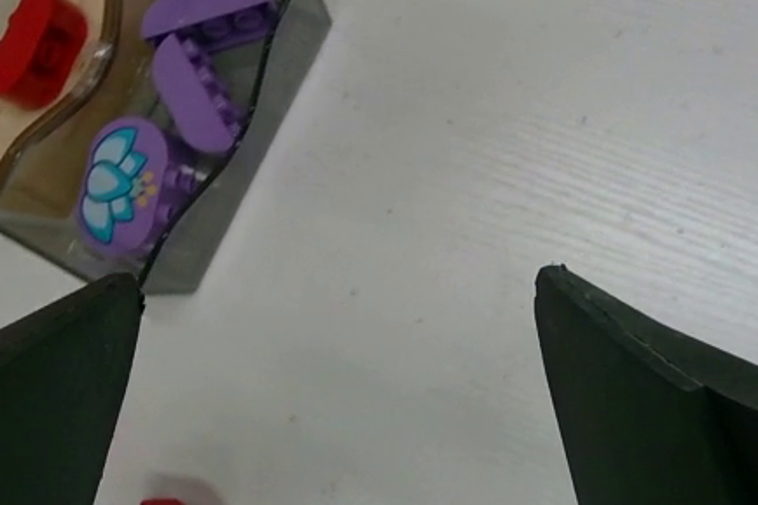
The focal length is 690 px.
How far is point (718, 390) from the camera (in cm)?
8.0
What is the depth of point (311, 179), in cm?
32.9
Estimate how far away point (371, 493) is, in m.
0.30
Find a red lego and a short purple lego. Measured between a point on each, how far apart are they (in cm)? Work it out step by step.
Red lego: pixel (39, 46), depth ≈ 33.4 cm
Short purple lego: pixel (222, 11), depth ≈ 31.3 cm
Difference across the image ≈ 9.4 cm
Depth difference = 33.4 − 31.3 = 2.1 cm
Straight-line distance = √(difference across the image² + depth difference²) = √(9.4² + 2.1²) = 9.6 cm
